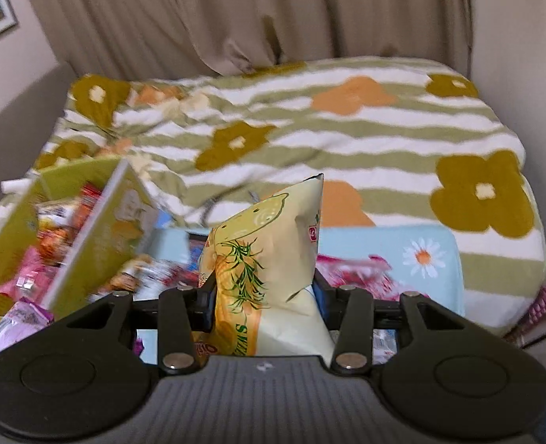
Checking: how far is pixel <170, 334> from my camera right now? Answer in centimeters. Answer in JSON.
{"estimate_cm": 7.0}
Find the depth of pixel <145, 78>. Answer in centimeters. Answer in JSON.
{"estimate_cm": 139.2}
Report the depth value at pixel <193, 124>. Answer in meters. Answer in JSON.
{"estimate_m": 0.993}
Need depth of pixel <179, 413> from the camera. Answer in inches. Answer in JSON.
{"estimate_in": 1.7}
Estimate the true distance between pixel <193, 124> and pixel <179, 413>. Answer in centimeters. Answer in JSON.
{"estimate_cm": 106.0}
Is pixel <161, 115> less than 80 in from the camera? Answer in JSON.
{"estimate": true}
